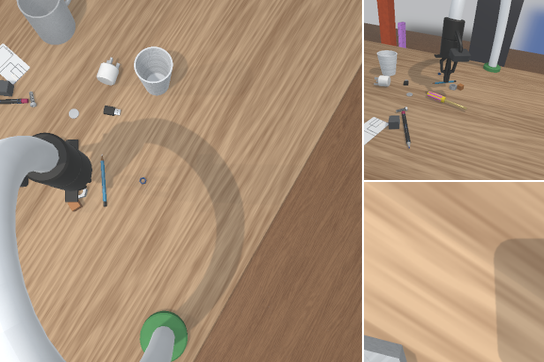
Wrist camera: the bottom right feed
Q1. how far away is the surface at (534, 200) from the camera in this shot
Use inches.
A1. Around 5.6 in

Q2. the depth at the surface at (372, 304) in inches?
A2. Around 5.7 in

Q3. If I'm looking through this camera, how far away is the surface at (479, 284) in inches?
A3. Around 5.8 in

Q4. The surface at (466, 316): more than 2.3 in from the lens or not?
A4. Yes

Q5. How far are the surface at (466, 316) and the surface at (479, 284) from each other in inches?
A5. Around 0.5 in

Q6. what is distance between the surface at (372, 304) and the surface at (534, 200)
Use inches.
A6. Around 2.4 in

